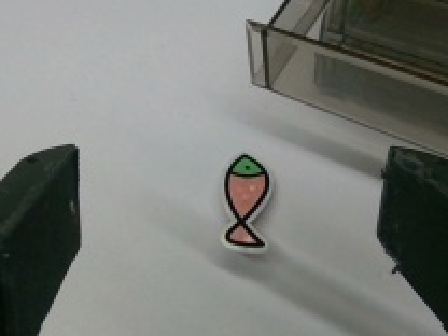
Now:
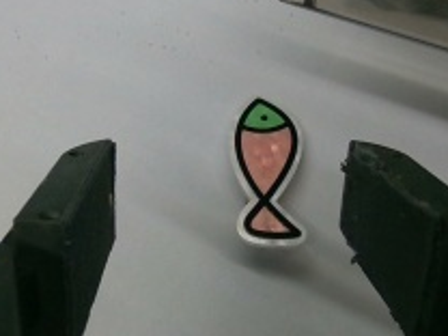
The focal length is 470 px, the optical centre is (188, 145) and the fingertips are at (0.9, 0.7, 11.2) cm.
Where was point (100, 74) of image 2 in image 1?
[130, 129]
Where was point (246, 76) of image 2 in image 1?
[237, 138]
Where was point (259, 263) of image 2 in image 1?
[233, 266]
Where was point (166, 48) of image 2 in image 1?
[181, 115]
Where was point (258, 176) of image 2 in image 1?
[239, 205]
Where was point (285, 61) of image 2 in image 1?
[266, 130]
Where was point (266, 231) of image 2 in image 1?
[240, 241]
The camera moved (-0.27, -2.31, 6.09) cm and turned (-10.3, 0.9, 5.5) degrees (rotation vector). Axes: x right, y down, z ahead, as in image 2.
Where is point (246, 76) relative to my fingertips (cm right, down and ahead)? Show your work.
Same point in image 1: (237, 138)
Lens distortion: small
With the camera's turn undone = (237, 138) rotated by (10.3, -0.9, -5.5) degrees = (225, 48)
Parallax in y = 48 - 76 = -28 px
Pixels from centre = 48 - 145 = -97 px
Depth = (focal length * move down - pixels from centre * move ahead) / parallax = (470 * (-2.31) - (-97) * 6.09) / (-28) = (-1085.7 - (-590.73)) / (-28) = -494.97 / (-28) = 17.7 cm
Right of the camera = (x - centre x) * depth / focal length = (246 - 188) * 17.7 / 470 = 2.2 cm
Down from the camera = (y - centre y) * depth / focal length = (76 - 145) * 17.7 / 470 = -2.6 cm
Offset = (right, down, depth) - fingertips = (2.2, -2.6, 17.7) - (0.9, 0.7, 11.2) = (1.3, -3.3, 6.5) cm
Would the fingertips close on that exact spot? no
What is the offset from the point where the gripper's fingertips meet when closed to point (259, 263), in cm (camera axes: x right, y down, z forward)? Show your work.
Same point in image 1: (233, 266)
Lens distortion: small
With the camera's turn undone = (233, 266) rotated by (10.3, -0.9, -5.5) degrees = (231, 175)
Parallax in y = 175 - 263 = -88 px
Pixels from centre = 175 - 145 = 30 px
Depth = (focal length * move down - pixels from centre * move ahead) / parallax = (470 * (-2.31) - 30 * 6.09) / (-88) = (-1085.7 - 182.7) / (-88) = -1268.4 / (-88) = 14.4 cm
Right of the camera = (x - centre x) * depth / focal length = (259 - 188) * 14.4 / 470 = 2.2 cm
Down from the camera = (y - centre y) * depth / focal length = (263 - 145) * 14.4 / 470 = 3.6 cm
Offset = (right, down, depth) - fingertips = (2.2, 3.6, 14.4) - (0.9, 0.7, 11.2) = (1.3, 2.9, 3.2) cm
Would the fingertips close on that exact spot? no
